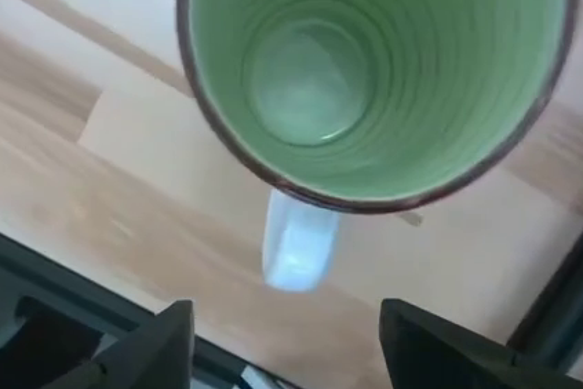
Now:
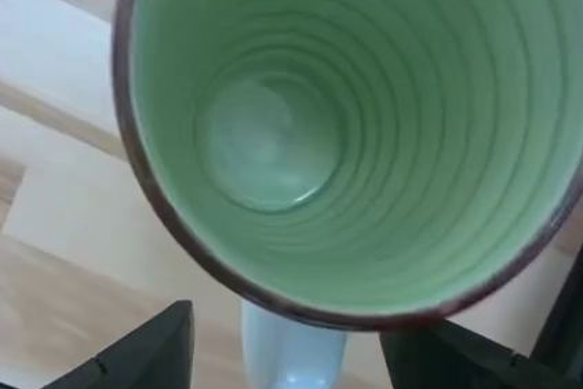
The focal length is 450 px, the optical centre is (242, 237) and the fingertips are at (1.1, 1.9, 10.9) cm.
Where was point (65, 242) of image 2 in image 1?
[128, 154]
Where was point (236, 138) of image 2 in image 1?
[278, 81]
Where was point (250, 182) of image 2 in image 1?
[288, 119]
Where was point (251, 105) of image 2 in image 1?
[293, 52]
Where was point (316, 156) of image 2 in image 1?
[347, 100]
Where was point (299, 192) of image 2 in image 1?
[330, 130]
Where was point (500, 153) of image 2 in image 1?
[488, 91]
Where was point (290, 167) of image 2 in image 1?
[324, 108]
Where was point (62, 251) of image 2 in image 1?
[125, 164]
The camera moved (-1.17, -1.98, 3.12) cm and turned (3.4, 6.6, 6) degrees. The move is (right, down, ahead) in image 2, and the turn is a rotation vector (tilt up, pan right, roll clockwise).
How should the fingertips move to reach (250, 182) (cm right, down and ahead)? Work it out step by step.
In image 1: (288, 119)
Lens distortion: small
Without the rotation = (288, 119) rotated by (-3.4, -6.6, -6) degrees = (225, 146)
Shift in y = 146 - 182 = -36 px
Pixels from centre = 146 - 237 = -91 px
Depth = (focal length * move down - pixels from centre * move ahead) / shift = (450 * (-1.98) - (-91) * 3.12) / (-36) = (-891 - (-283.92)) / (-36) = -607.08 / (-36) = 16.9 cm
Right of the camera = (x - centre x) * depth / focal length = (250 - 242) * 16.9 / 450 = 0.3 cm
Down from the camera = (y - centre y) * depth / focal length = (182 - 237) * 16.9 / 450 = -2.1 cm
Offset = (right, down, depth) - fingertips = (0.3, -2.1, 16.9) - (1.1, 1.9, 10.9) = (-0.8, -4.0, 6.0) cm
Between the fingers? no
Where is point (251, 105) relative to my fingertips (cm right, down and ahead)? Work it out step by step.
In image 1: (293, 52)
Lens distortion: small
Without the rotation = (293, 52) rotated by (-3.4, -6.6, -6) degrees = (223, 82)
Shift in x = 223 - 251 = -28 px
Pixels from centre = 223 - 242 = -19 px
Depth = (focal length * move right - pixels from centre * move ahead) / shift = (450 * (-1.17) - (-19) * 3.12) / (-28) = (-526.5 - (-59.28)) / (-28) = -467.22 / (-28) = 16.7 cm
Right of the camera = (x - centre x) * depth / focal length = (251 - 242) * 16.7 / 450 = 0.3 cm
Down from the camera = (y - centre y) * depth / focal length = (105 - 237) * 16.7 / 450 = -4.9 cm
Offset = (right, down, depth) - fingertips = (0.3, -4.9, 16.7) - (1.1, 1.9, 10.9) = (-0.8, -6.8, 5.8) cm
Between the fingers? no
